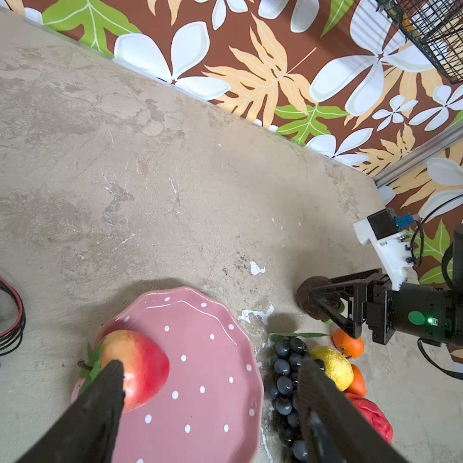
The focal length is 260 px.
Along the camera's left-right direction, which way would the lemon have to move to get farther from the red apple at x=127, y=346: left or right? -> Right.
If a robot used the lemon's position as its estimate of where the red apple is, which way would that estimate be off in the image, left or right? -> Right.
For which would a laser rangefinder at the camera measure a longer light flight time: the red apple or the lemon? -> The lemon.
